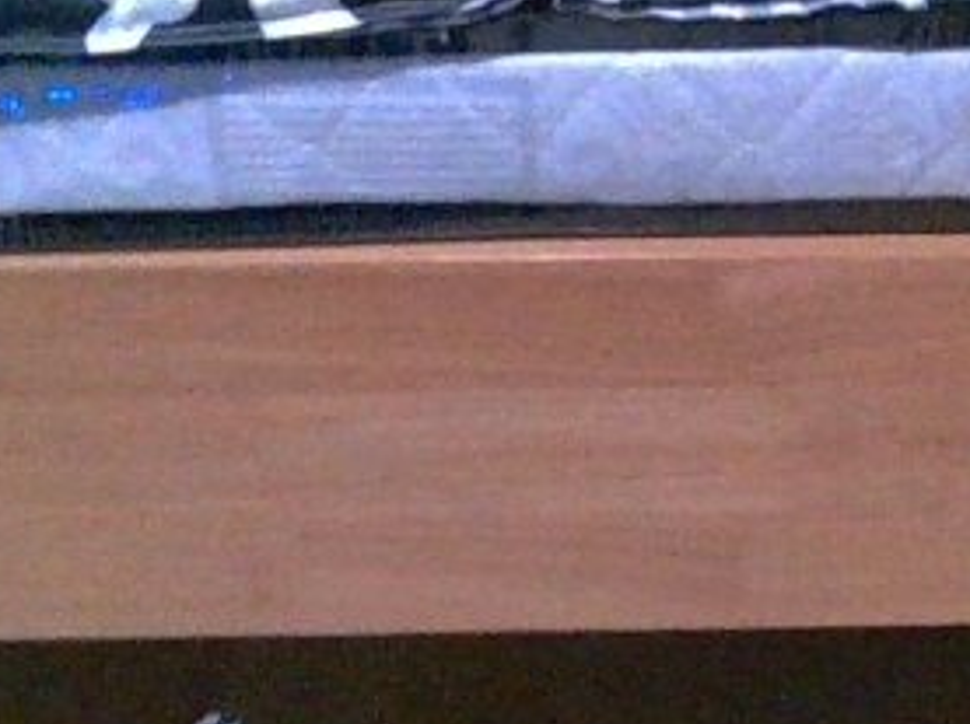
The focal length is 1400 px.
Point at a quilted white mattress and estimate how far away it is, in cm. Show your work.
Location: (754, 127)
Endpoints: (695, 55), (698, 201)
Size in the image = √((698 - 695)² + (201 - 55)²) = 146 px
Actual size ≈ 5.1 cm
Distance = focal length × actual size / size in the image = 1400 × 5.1 / 146 = 48.9 cm
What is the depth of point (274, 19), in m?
0.451
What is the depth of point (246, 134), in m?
0.480
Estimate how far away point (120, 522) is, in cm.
52.0
